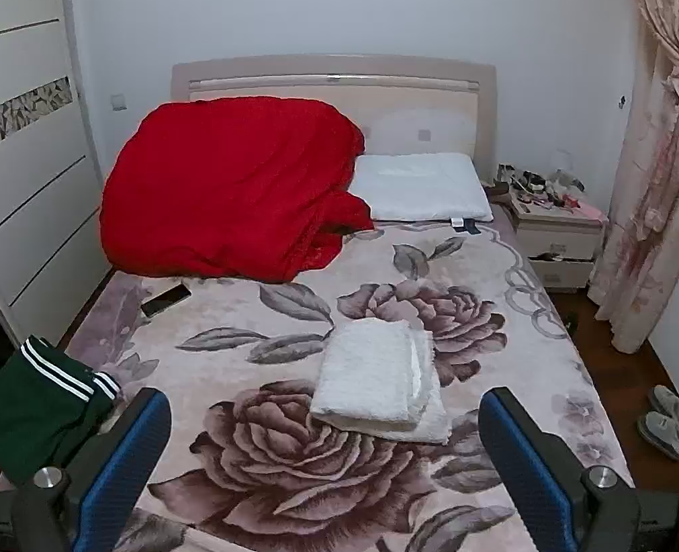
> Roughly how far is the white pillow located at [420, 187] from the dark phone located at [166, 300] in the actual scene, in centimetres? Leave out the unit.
98.6
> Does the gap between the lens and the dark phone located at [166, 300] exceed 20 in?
Yes.
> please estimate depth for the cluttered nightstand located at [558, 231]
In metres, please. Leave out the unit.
1.591
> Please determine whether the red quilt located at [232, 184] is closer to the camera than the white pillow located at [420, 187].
Yes.
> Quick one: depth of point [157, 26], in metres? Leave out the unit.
1.442
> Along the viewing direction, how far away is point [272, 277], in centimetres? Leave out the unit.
116.8
